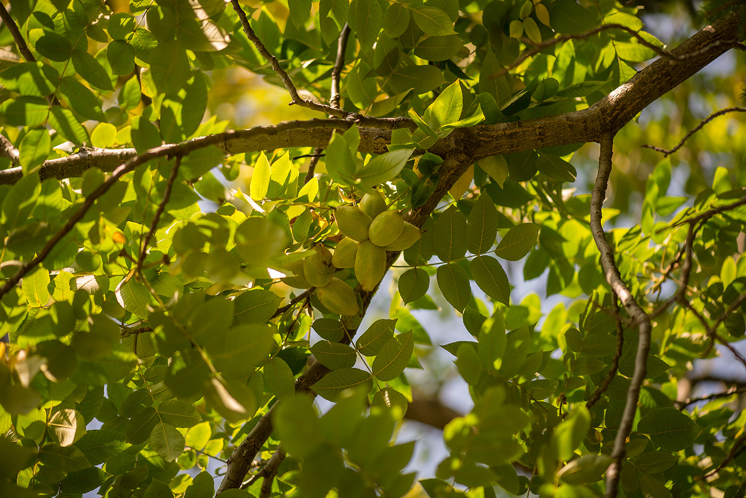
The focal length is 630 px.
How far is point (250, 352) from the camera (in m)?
0.46
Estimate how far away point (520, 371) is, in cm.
55.3
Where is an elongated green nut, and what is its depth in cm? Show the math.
Position in the image: (370, 265)
Endpoints: (369, 290), (371, 242)
Size in the image = sqrt((371 - 369)**2 + (290 - 242)**2) = 48 px
Actual size ~ 4.8 cm
Distance from the camera = focal length * actual size / size in the image = 630 * 4.8 / 48 = 63.0 cm
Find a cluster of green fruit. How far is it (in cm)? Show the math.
Position in the image: (354, 253)
Endpoints: (316, 290), (400, 211)
Size in the image = sqrt((400 - 316)**2 + (290 - 211)**2) = 115 px
Actual size ~ 11.6 cm
Distance from the camera = focal length * actual size / size in the image = 630 * 11.6 / 115 = 63.5 cm
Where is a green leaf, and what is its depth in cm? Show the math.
Position in the image: (342, 382)
Endpoints: (311, 388), (371, 376)
Size in the image = sqrt((371 - 311)**2 + (388 - 376)**2) = 61 px
Actual size ~ 6.3 cm
Distance from the camera = focal length * actual size / size in the image = 630 * 6.3 / 61 = 65.1 cm
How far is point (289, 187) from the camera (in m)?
0.71
